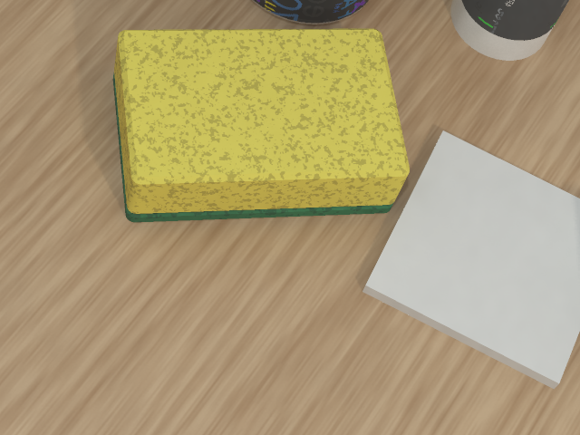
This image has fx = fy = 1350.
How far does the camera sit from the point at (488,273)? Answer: 53.0 centimetres
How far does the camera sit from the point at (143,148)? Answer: 49.8 centimetres
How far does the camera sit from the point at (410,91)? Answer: 57.3 centimetres
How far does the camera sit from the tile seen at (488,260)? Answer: 53.3 centimetres
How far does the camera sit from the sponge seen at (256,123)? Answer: 51.3 centimetres
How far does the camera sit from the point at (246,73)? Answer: 52.3 centimetres
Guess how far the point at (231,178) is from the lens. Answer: 50.0 centimetres
